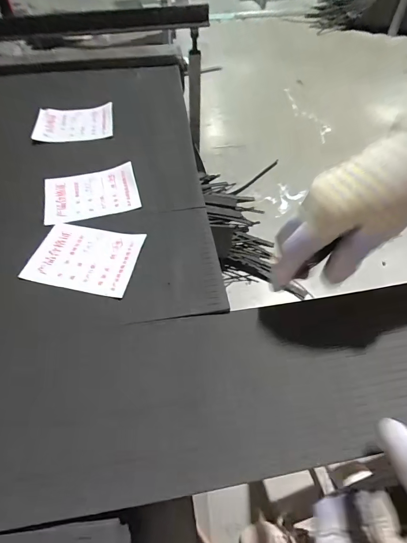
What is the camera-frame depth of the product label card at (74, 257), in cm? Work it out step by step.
Opposite edges: (18, 277), (145, 234)
Real size across the view ≈ 13.4 cm
Size in pixels = √((145 − 18)² + (277 − 234)²) = 134 px
Focal length ≈ 340 px
Depth = focal length × real size / size in pixels = 340 × 13.4 / 134 = 34.0 cm
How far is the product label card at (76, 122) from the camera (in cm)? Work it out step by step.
Opposite edges: (33, 128), (113, 120)
Real size across the view ≈ 11.0 cm
Size in pixels = √((113 − 33)² + (128 − 120)²) = 80 px
Depth = focal length × real size / size in pixels = 340 × 11.0 / 80 = 46.8 cm
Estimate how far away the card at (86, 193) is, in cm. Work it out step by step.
Opposite edges: (44, 204), (137, 185)
Real size across the view ≈ 10.9 cm
Size in pixels = √((137 − 44)² + (204 − 185)²) = 95 px
Depth = focal length × real size / size in pixels = 340 × 10.9 / 95 = 39.0 cm
